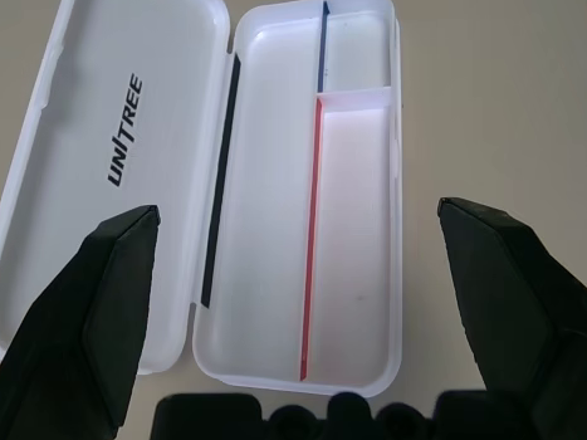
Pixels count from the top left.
[request] As seen in the photo, which lies farther from the camera: the spot at pixel (x=63, y=288) or the spot at pixel (x=209, y=298)?
[reply] The spot at pixel (x=209, y=298)
[request] Report the depth value at the spot at pixel (x=485, y=317).
[reply] About 10.2 centimetres
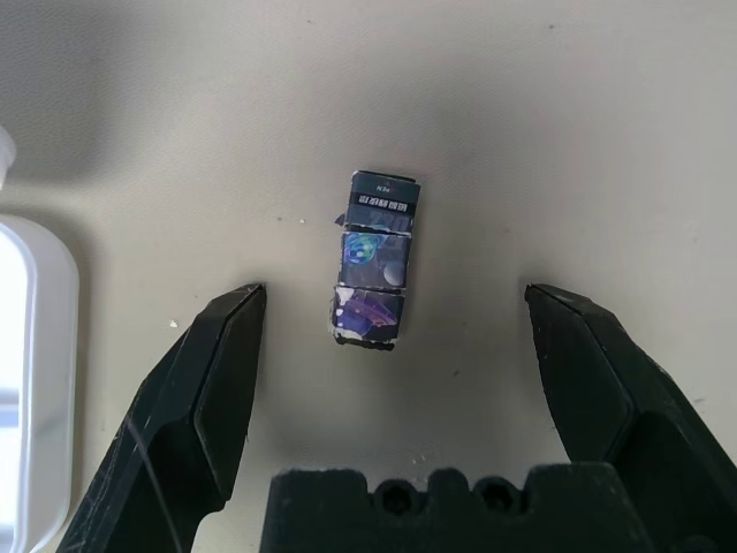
[request] Report the depth value at the tiny dark block located at (x=375, y=258).
[reply] About 11.0 centimetres
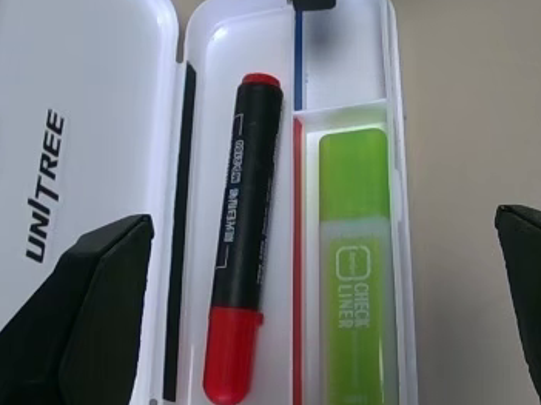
[request] Report the depth value at the lime-green highlighter located at (x=359, y=287).
[reply] About 21.9 centimetres
